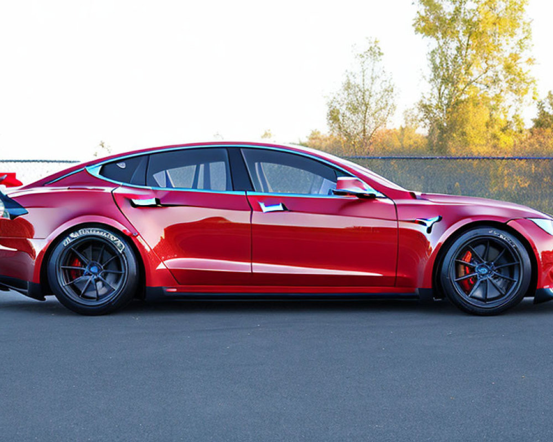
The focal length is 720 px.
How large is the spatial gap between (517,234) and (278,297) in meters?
2.13

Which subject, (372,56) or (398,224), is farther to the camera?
(372,56)

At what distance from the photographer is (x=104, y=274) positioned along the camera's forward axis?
623 centimetres

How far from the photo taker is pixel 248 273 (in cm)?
614

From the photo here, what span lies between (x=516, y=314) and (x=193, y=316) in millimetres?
2853

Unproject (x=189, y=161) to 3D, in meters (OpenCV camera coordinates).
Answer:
(-0.77, -0.53, 6.41)

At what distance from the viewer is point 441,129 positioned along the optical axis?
155 feet

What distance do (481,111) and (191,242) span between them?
146ft

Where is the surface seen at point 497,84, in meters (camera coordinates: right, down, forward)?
(15.39, -9.51, 50.28)

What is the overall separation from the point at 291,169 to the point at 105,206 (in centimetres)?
168

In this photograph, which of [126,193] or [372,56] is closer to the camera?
[126,193]

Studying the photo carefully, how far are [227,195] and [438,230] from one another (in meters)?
1.82

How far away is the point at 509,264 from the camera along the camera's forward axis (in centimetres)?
620

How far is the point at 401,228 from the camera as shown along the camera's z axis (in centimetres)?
612

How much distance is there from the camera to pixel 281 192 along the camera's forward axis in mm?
6250

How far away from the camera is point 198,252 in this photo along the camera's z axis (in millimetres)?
6148

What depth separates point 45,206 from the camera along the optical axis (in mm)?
6238

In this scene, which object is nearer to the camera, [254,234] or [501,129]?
[254,234]

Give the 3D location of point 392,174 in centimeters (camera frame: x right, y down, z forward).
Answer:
(259, -104, 1608)

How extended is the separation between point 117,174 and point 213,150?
2.86ft

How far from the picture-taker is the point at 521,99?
50500 mm
